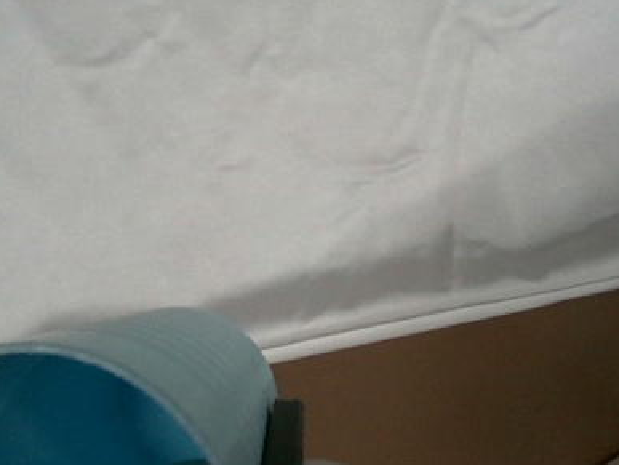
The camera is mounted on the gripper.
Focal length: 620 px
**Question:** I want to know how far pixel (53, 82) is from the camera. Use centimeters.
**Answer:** Around 37.3 centimeters.

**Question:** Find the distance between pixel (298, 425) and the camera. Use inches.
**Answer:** Estimated at 5.9 inches.

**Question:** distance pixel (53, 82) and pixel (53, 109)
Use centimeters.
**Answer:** Roughly 1.7 centimeters.

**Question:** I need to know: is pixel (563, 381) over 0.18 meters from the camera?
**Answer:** yep

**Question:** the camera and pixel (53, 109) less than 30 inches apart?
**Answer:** yep

